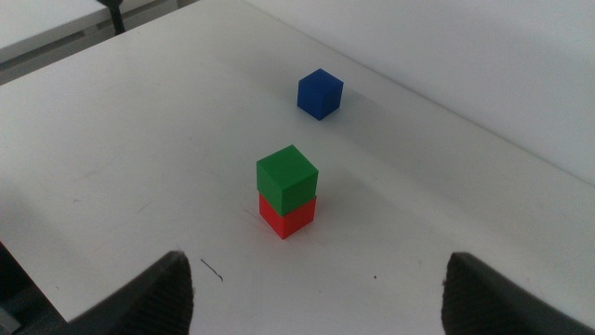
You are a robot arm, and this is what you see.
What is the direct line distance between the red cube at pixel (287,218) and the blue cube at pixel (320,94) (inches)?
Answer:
9.1 inches.
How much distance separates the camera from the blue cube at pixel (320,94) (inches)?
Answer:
25.0 inches.
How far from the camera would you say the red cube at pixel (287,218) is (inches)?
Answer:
19.2 inches.
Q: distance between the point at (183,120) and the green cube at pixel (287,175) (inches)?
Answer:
10.4 inches.
